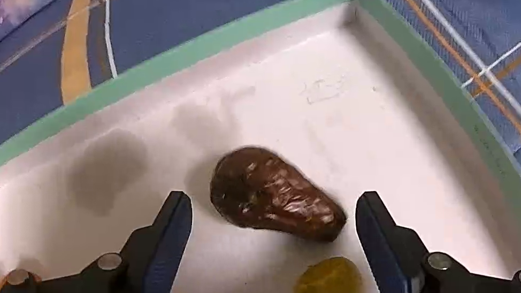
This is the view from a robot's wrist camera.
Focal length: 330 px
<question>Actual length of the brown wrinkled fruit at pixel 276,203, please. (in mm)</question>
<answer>Roughly 52 millimetres at its longest.</answer>
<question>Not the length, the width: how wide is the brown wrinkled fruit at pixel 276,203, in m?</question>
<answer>Looks like 0.028 metres.</answer>
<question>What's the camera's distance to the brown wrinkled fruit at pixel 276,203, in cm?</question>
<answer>11.8 centimetres from the camera.</answer>
